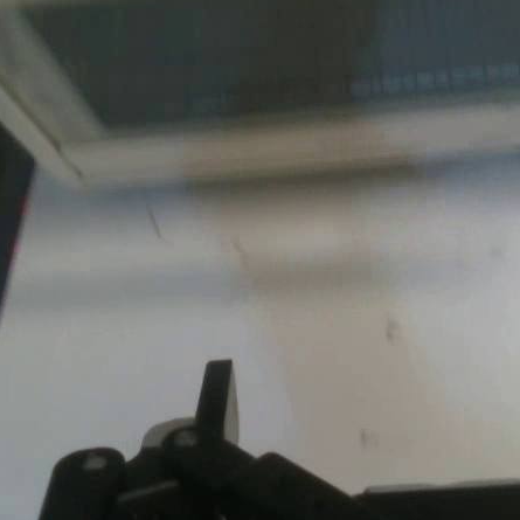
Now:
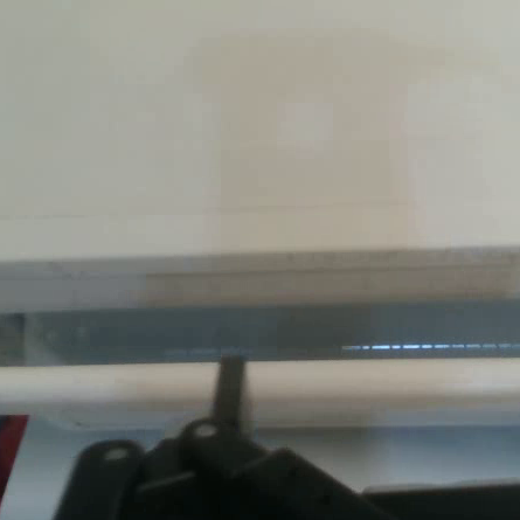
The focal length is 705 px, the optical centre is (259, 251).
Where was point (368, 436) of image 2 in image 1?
[383, 173]
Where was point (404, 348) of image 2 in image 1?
[419, 85]
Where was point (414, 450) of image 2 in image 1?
[431, 182]
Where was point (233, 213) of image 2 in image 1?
out of view
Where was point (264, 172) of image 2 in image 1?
out of view
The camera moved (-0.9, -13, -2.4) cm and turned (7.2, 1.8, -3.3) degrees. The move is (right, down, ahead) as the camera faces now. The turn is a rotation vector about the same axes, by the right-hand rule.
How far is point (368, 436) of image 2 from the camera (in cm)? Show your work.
Match in image 1: (383, 173)
Lens distortion: small
Without the rotation = (383, 173) rotated by (-7.2, -1.8, 3.3) degrees = (361, 269)
Disparity in y = 269 - 436 = -167 px
Pixels from centre = 269 - 251 = 18 px
Depth = (focal length * move down - pixels from centre * move ahead) / disparity = (705 * (-13) - 18 * (-2.4)) / (-167) = (-9165 - (-43.2)) / (-167) = -9121.8 / (-167) = 54.6 cm
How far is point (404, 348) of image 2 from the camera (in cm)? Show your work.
Match in image 1: (419, 85)
Lens distortion: small
Without the rotation = (419, 85) rotated by (-7.2, -1.8, 3.3) degrees = (399, 186)
Disparity in y = 186 - 348 = -162 px
Pixels from centre = 186 - 251 = -65 px
Depth = (focal length * move down - pixels from centre * move ahead) / disparity = (705 * (-13) - (-65) * (-2.4)) / (-162) = (-9165 - 156) / (-162) = -9321 / (-162) = 57.5 cm
